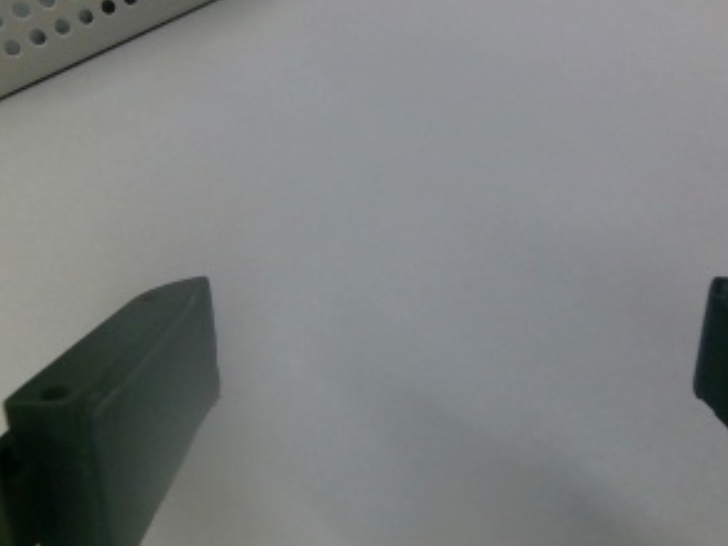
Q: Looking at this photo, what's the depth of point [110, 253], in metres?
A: It's about 0.22 m away.
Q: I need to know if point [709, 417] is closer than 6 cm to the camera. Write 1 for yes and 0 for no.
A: 0
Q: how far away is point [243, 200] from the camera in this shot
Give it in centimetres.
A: Maybe 23 cm.
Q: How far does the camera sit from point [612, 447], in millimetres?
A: I'd estimate 135 mm.
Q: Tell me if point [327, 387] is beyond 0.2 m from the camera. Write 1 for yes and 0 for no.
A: 0
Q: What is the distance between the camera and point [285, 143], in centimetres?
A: Looks like 25 cm.
